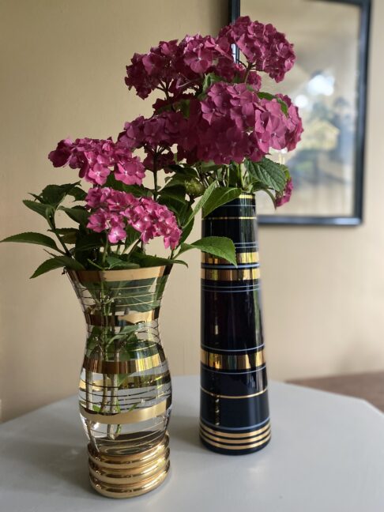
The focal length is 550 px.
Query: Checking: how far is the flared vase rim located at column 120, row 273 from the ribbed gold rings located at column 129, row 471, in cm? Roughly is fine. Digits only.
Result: 22
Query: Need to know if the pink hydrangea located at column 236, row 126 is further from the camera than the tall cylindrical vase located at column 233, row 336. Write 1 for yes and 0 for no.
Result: 0
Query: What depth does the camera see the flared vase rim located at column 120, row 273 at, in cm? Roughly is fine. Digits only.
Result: 57
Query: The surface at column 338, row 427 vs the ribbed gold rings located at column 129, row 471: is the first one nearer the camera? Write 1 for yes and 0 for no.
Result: 0
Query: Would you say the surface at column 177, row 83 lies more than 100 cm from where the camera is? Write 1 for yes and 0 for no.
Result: 0
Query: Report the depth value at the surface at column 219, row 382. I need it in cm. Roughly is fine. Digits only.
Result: 69
